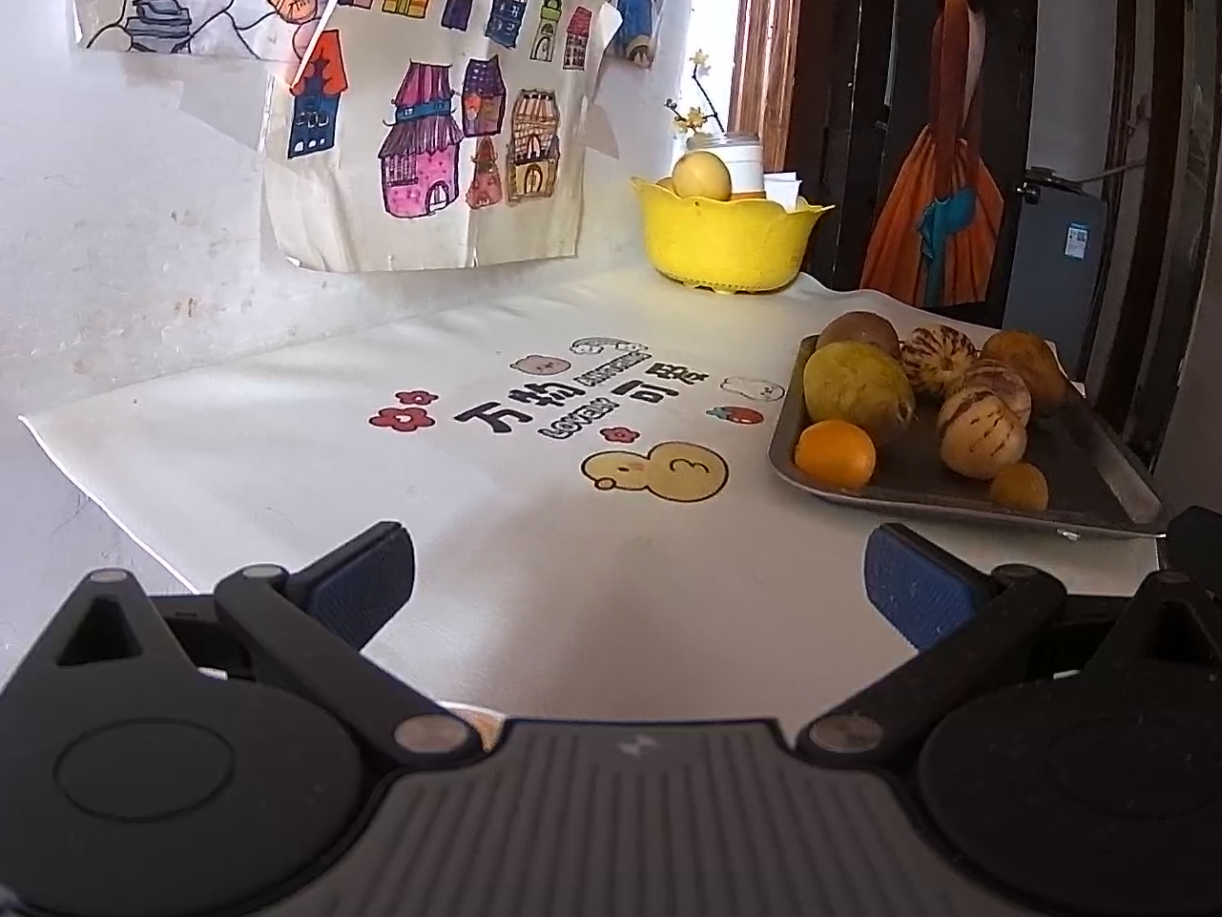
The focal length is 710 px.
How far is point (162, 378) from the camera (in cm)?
31.4
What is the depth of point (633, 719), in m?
0.162
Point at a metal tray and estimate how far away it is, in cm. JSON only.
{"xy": [1101, 494], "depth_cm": 30.0}
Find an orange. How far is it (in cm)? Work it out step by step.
Position in the image: (836, 451)
Edges: (800, 437), (874, 468)
Size in the image = √((874 − 800)² + (468 − 437)²) = 80 px
Real size ≈ 3.5 cm
Depth = focal length × real size / size in the image = 710 × 3.5 / 80 = 31.1 cm
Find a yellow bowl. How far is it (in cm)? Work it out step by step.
Position in the image: (714, 244)
Edges: (644, 230), (804, 252)
Size in the image = √((804 − 644)² + (252 − 230)²) = 162 px
Real size ≈ 16.6 cm
Depth = focal length × real size / size in the image = 710 × 16.6 / 162 = 72.8 cm
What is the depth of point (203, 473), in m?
0.242
